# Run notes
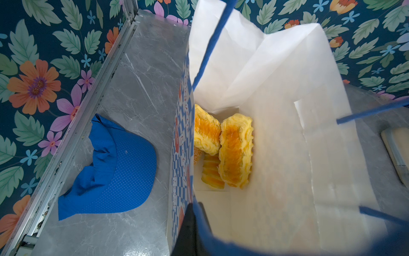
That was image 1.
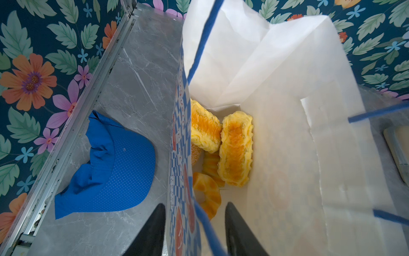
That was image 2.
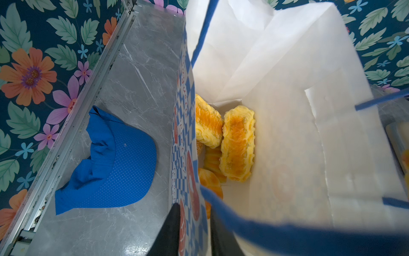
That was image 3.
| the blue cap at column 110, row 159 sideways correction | Left 0.173m. |
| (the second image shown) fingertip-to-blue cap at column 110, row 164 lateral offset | Left 0.175m. |
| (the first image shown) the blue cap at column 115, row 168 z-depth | 0.303m. |
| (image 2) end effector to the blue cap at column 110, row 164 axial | 0.174m. |
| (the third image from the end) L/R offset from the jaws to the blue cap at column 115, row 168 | Left 0.171m. |
